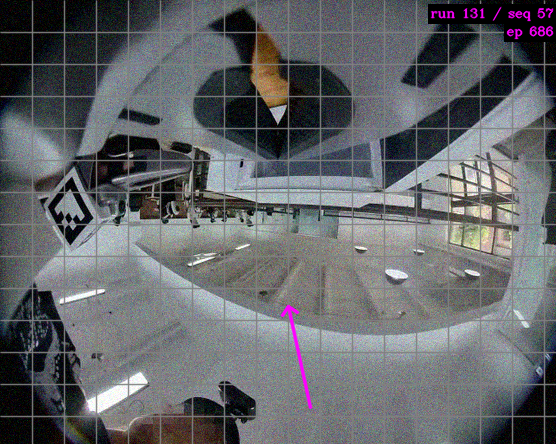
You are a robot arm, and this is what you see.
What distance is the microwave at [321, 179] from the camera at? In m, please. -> 0.25 m
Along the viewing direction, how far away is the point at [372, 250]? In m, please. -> 4.23 m
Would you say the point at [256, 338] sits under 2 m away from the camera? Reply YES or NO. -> YES
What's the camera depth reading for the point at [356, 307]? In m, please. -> 2.87 m
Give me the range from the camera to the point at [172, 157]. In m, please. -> 0.16 m
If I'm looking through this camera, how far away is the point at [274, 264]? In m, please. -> 4.89 m
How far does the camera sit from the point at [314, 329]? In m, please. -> 1.04 m
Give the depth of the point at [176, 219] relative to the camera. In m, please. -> 3.93 m
